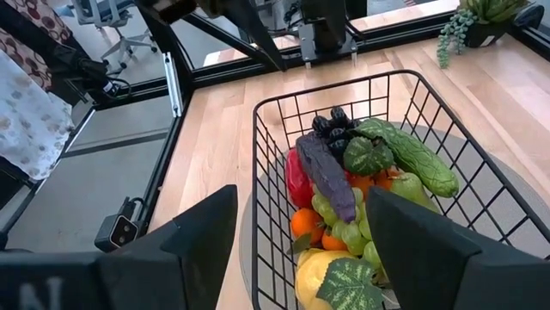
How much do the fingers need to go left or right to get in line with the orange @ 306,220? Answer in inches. right by 1.1 inches
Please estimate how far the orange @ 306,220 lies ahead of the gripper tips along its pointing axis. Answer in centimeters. about 19.2 centimeters
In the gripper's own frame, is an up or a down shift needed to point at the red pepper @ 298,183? down
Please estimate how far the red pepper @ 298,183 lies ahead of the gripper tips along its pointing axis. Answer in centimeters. about 22.3 centimeters
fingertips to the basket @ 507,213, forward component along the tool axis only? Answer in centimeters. about 18.9 centimeters
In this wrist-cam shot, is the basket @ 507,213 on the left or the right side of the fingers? right
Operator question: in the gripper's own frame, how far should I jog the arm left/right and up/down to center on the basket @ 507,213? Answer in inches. right by 10.7 inches, then down by 5.1 inches
